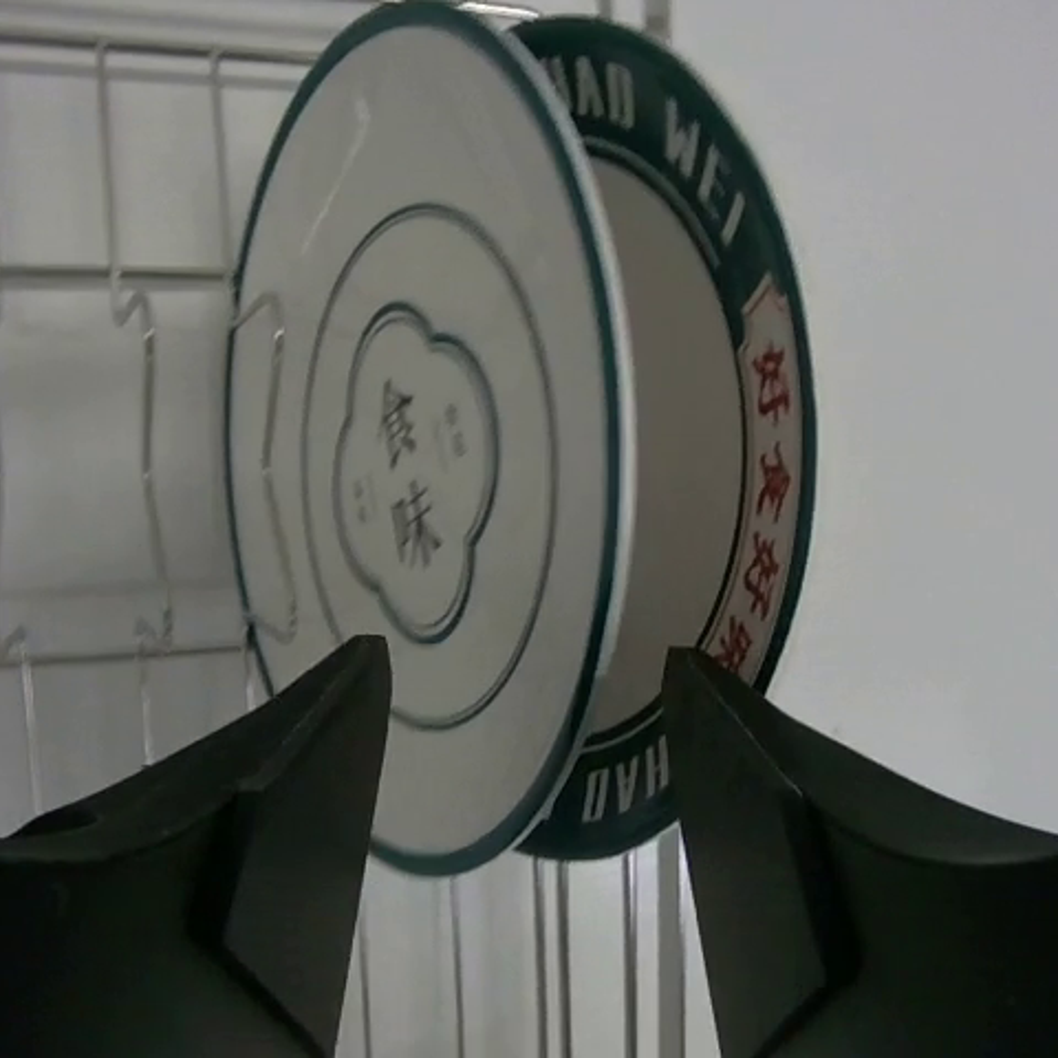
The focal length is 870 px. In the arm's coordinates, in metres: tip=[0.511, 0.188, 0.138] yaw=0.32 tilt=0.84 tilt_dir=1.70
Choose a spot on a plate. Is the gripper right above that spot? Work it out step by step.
Plate: at (660, 164)
Going straight down, the gripper lands at: (434, 590)
Gap right in the picture: about 0.026 m
Gap up in the picture: about 0.087 m
Picture right, in the arm's axes = (cos(yaw), sin(yaw)) = (cos(0.32), sin(0.32)) = (0.949, 0.315)
Picture up, in the arm's axes = (-sin(yaw), cos(yaw)) = (-0.315, 0.949)
Move = gap right * picture right + gap up * picture up = 0.026 * (0.949, 0.315) + 0.087 * (-0.315, 0.949) = (-0.003, 0.091) m
New position = tip + move = (0.511, 0.188) + (-0.003, 0.091) = (0.508, 0.279) m
Distance to move = sqrt((-0.003)^2 + 0.091^2) = 0.091 m
Lined up (within 0.02 m)? 0.091 >= 0.02, so no
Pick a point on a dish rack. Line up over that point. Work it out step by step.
Dish rack: at (31, 175)
Going straight down, the gripper lands at: (434, 590)
Gap right in the picture: about -0.120 m
Gap up in the picture: about 0.128 m
Picture right, in the arm's axes = (cos(yaw), sin(yaw)) = (cos(0.32), sin(0.32)) = (0.949, 0.315)
Picture up, in the arm's axes = (-sin(yaw), cos(yaw)) = (-0.315, 0.949)
Move = gap right * picture right + gap up * picture up = -0.120 * (0.949, 0.315) + 0.128 * (-0.315, 0.949) = (-0.154, 0.084) m
New position = tip + move = (0.511, 0.188) + (-0.154, 0.084) = (0.357, 0.272) m
Distance to move = sqrt((-0.154)^2 + 0.084^2) = 0.175 m
Already lined up (within 0.02 m)? 0.175 >= 0.02, so no
